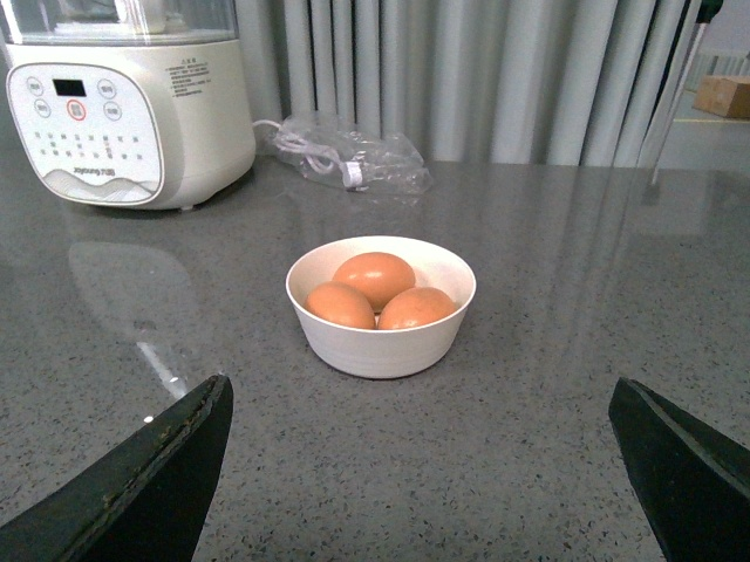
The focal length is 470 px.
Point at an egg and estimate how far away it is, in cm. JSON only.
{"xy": [415, 307], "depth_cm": 27.0}
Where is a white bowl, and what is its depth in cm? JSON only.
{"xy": [370, 354], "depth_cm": 26.0}
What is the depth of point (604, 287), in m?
0.383
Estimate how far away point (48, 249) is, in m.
0.434
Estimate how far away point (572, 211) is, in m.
0.532
